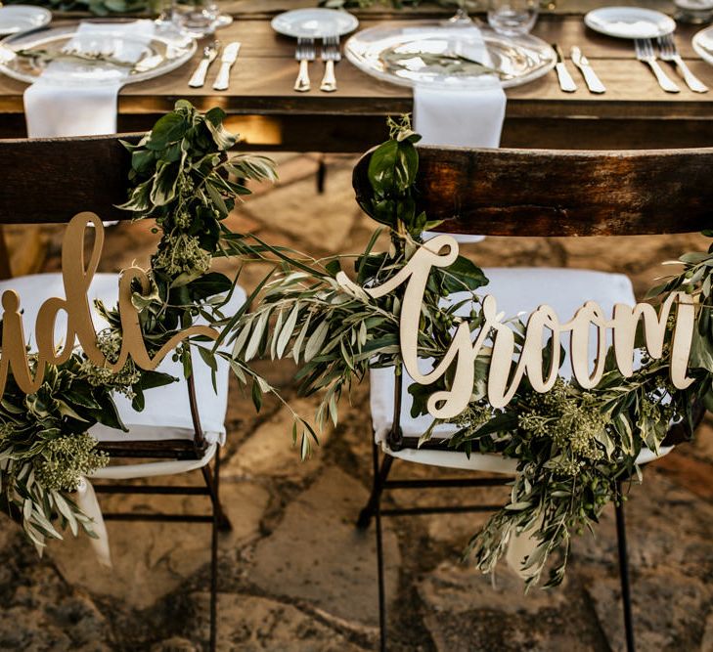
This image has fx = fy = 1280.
narrower than 16 centimeters, the white fabric seat cushion at (511, 303)? Write 1 for yes and 0 for no. -> 0
What's the minimum gripper opening that fits around the folded napkin at (461, 104) in cm? A rough figure will do. Leave out the unit. -> 13
What is the length of the round charger plate at (446, 54) at its widest or tallest, whichever is longer in cm? A rough figure will do. Leave out the unit. -> 32
